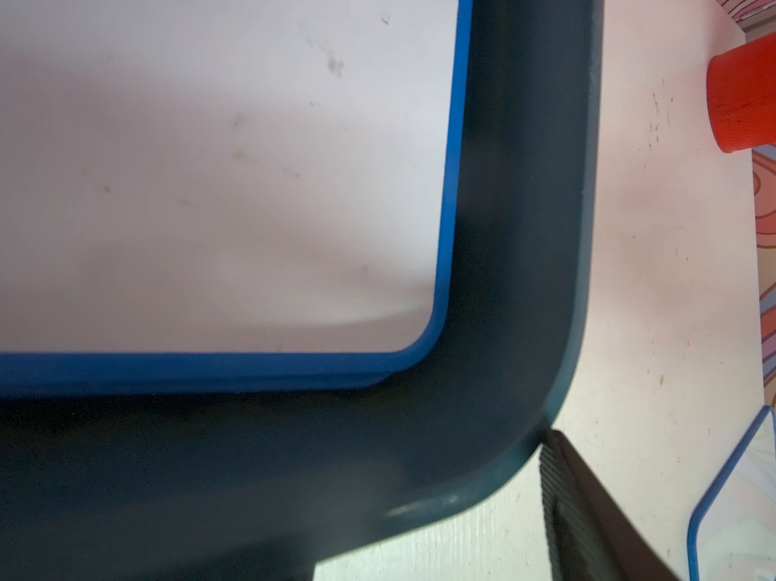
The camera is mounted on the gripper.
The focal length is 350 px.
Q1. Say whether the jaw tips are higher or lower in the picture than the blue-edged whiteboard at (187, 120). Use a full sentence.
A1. The jaw tips are lower in the picture.

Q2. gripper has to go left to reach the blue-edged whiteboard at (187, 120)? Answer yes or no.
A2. yes

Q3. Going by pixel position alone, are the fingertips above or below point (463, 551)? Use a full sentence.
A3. In the picture, the fingertips are above point (463, 551).

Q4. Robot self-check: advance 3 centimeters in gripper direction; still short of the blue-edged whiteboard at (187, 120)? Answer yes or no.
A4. yes

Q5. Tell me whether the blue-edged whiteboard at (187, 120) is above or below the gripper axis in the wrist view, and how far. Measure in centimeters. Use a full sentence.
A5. The up/down offset of the blue-edged whiteboard at (187, 120) from the tool axis, in the gripper frame, is 7.5 centimeters up.

